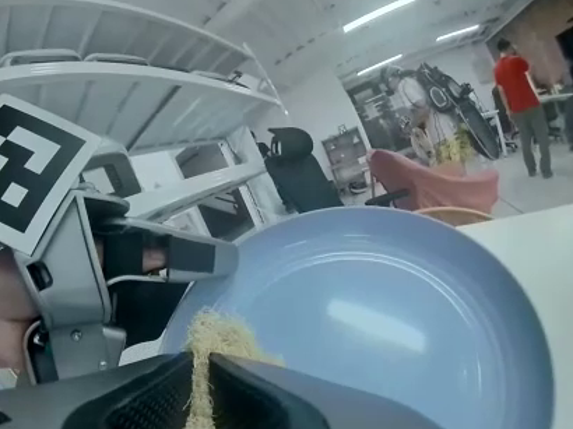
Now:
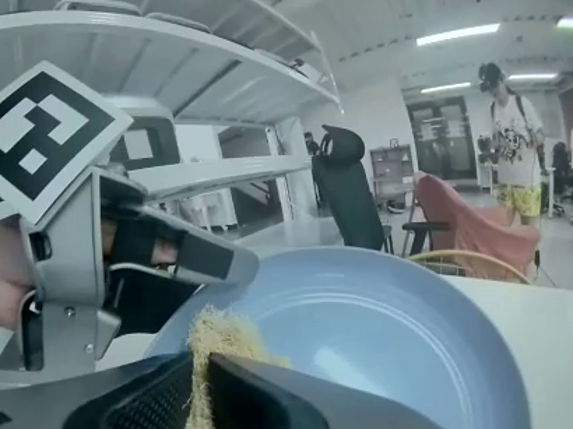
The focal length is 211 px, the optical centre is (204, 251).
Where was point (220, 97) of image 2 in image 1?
[168, 122]
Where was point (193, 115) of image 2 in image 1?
[147, 144]
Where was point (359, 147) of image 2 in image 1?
[307, 141]
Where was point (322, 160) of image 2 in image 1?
[274, 161]
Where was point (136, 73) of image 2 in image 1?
[84, 115]
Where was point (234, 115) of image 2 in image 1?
[185, 137]
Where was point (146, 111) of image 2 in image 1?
[100, 149]
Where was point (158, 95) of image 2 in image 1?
[110, 133]
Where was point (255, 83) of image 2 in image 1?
[199, 102]
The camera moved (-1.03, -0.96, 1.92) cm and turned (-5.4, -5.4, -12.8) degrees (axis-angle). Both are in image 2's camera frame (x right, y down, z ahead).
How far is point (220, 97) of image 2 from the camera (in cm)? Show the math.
In image 1: (168, 122)
Lens distortion: too large to triangulate
Estimated depth: about 90.0 cm
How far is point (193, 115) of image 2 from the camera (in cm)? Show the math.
In image 1: (147, 144)
Lens distortion: too large to triangulate
Estimated depth: about 107.7 cm
